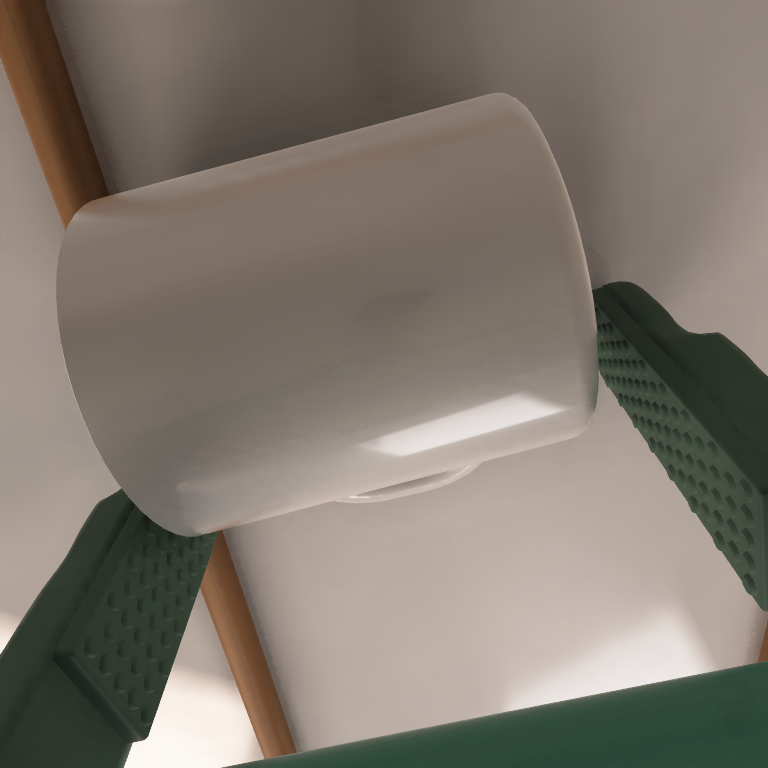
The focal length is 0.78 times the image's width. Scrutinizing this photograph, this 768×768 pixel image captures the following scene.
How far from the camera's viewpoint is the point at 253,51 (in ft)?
0.387

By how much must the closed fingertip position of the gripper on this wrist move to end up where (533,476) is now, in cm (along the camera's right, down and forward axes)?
(3.7, 2.5, 2.0)

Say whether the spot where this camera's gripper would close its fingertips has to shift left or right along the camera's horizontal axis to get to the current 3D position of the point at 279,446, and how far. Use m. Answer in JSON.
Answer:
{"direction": "left", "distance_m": 0.019}

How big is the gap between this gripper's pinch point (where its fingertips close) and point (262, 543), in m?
0.069

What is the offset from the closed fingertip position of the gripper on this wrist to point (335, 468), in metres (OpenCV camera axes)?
(-0.011, 0.013, -0.051)

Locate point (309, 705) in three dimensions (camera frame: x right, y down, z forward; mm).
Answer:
(-26, 113, 213)

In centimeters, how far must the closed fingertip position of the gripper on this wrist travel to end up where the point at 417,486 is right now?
3.1

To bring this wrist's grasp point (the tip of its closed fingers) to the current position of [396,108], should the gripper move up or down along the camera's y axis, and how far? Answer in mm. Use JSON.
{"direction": "up", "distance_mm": 56}

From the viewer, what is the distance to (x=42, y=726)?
80mm

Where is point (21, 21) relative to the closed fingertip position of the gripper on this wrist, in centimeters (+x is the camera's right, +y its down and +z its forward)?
(-6.8, -6.5, -3.8)

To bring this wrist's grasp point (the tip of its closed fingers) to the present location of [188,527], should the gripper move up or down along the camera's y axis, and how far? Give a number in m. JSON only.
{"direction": "down", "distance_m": 0.024}

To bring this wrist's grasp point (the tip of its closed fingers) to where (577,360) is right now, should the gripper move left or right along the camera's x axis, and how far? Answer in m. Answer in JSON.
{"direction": "right", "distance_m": 0.024}

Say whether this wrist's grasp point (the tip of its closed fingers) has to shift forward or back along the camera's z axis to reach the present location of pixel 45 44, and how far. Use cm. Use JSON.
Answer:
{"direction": "back", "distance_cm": 3.3}

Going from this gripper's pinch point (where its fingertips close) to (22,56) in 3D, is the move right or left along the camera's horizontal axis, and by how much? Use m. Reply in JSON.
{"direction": "left", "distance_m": 0.069}

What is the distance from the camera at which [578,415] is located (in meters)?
0.094

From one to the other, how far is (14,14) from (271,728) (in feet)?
0.683

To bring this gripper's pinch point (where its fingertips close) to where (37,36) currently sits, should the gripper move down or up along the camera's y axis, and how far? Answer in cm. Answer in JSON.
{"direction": "up", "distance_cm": 6.4}

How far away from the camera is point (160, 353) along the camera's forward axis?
85 mm
